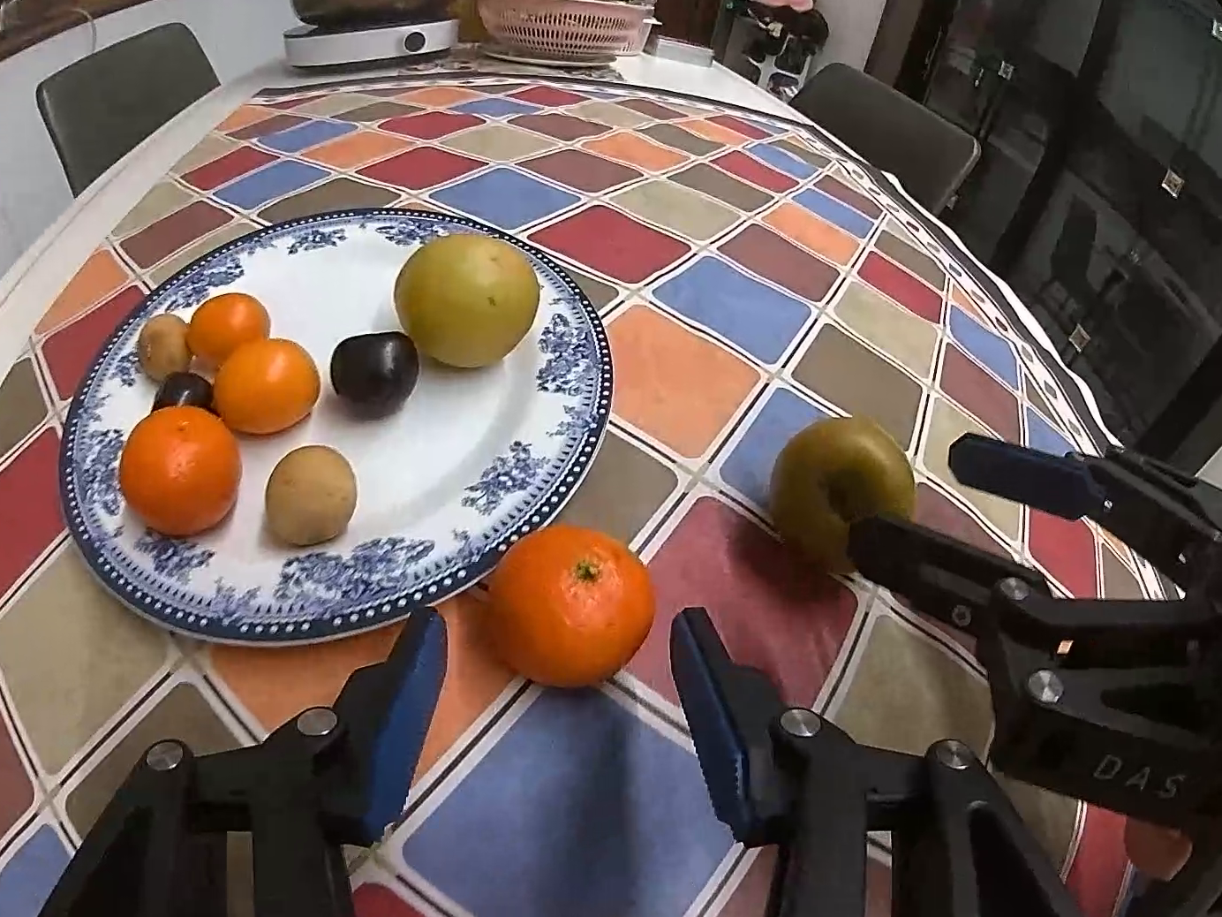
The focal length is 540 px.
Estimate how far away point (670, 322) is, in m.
0.231
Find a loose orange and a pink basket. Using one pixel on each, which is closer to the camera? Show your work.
Loose orange: at (571, 607), depth ≈ 11.6 cm
Pink basket: at (562, 19), depth ≈ 47.1 cm
Depths: 11.6 < 47.1
Closer to the camera: loose orange
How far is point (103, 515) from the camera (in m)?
0.130
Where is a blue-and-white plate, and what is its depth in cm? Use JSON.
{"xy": [478, 492], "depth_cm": 15.6}
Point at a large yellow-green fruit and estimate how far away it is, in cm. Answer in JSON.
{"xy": [467, 299], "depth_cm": 16.3}
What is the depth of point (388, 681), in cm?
8.4
